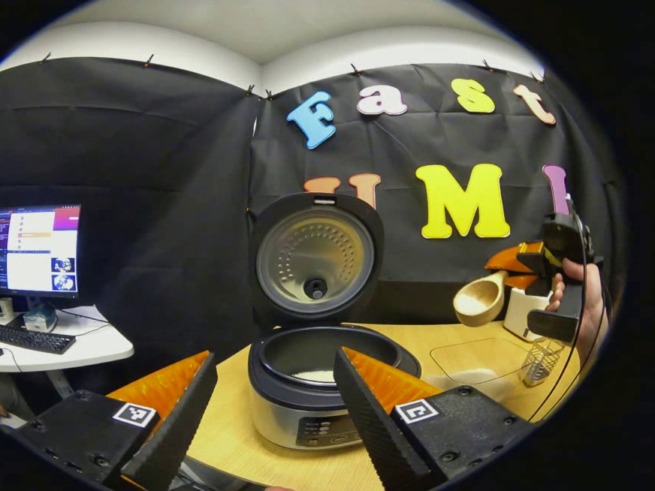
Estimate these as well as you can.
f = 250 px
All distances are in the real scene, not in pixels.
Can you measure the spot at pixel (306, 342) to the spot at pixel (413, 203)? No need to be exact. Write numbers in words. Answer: six hundred forty-seven millimetres
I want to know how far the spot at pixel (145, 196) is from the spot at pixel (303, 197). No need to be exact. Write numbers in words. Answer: seven hundred forty-four millimetres
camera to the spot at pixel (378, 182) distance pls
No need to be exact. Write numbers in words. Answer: eight hundred thirty-eight millimetres
